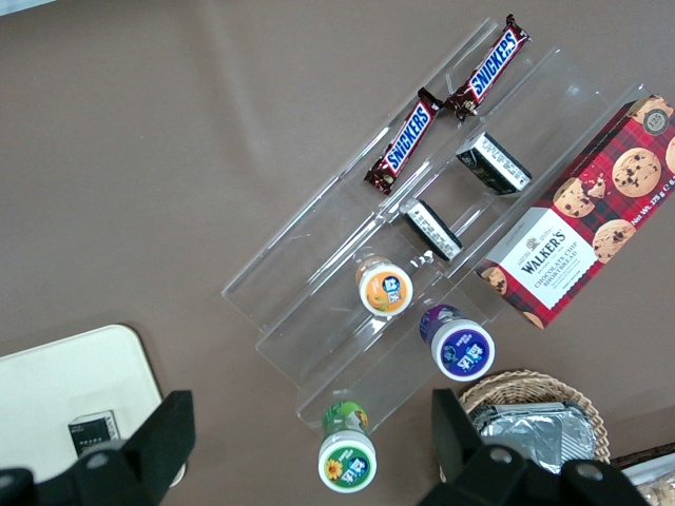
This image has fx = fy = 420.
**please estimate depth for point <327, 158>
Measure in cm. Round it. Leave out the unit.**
57

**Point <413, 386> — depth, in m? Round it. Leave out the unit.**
0.58

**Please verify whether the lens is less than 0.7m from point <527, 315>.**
yes

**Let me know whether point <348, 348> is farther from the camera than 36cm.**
yes

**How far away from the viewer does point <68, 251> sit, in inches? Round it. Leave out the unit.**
22

